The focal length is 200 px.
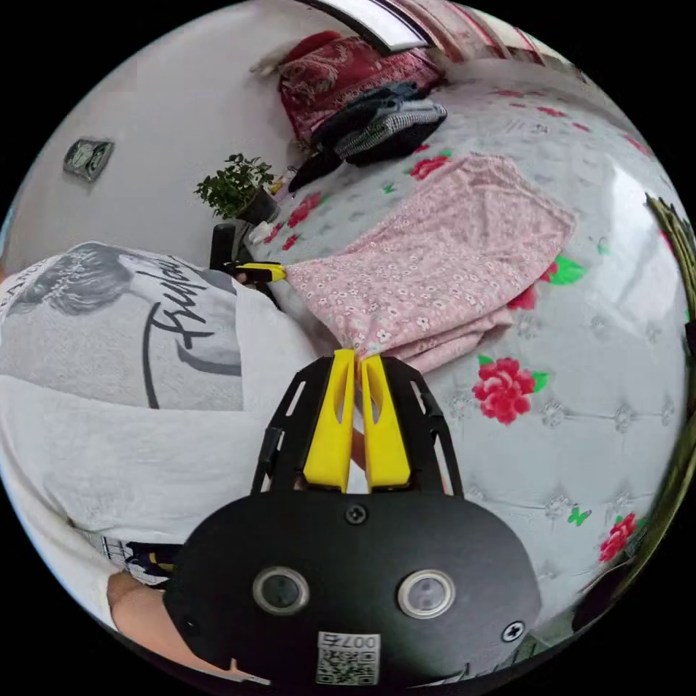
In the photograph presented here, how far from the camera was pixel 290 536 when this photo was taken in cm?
3.7

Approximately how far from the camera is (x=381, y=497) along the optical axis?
0.151ft

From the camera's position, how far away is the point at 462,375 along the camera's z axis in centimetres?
22.7

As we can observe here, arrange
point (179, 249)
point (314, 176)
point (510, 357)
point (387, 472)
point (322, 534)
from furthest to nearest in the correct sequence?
point (179, 249) > point (314, 176) > point (510, 357) > point (387, 472) > point (322, 534)

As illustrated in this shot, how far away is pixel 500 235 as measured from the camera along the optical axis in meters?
0.240

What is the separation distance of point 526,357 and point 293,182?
1206 mm

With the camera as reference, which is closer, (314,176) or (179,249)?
(314,176)

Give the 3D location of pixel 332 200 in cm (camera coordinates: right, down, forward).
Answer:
(-5.1, -49.5, 59.1)

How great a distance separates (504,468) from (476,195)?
1.403 feet

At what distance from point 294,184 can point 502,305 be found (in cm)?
112.8

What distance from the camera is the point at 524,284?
0.654ft

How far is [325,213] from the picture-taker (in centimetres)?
58.4

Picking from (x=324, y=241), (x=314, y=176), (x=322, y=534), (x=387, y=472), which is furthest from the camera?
(x=314, y=176)

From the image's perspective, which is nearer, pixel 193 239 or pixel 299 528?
pixel 299 528

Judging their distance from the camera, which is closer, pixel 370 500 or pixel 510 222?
pixel 370 500

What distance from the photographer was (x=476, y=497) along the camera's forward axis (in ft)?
0.551

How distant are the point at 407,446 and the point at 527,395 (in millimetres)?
210

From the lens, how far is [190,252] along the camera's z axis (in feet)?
3.503

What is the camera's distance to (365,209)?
18.44 inches

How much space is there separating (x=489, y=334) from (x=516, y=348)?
3.8cm

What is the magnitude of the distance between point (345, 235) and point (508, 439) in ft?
1.705

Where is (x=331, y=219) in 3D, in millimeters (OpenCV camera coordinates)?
(-48, -385, 546)

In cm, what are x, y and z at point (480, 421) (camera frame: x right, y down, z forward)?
(15.2, 8.3, 19.8)
